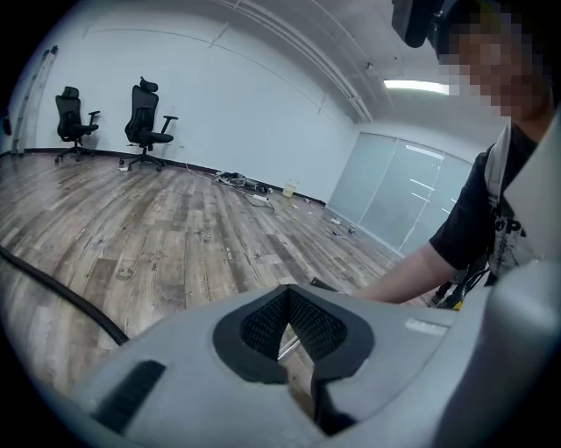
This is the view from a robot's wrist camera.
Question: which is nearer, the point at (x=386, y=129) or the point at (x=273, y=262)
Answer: The point at (x=273, y=262).

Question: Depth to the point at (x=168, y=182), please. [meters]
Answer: 1.08m.

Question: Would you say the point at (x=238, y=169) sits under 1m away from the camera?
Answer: Nope.

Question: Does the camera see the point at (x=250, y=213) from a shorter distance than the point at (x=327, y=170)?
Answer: Yep.

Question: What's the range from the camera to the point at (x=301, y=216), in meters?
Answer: 1.80m.

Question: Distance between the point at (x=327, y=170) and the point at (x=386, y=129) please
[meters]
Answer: 1.84m.

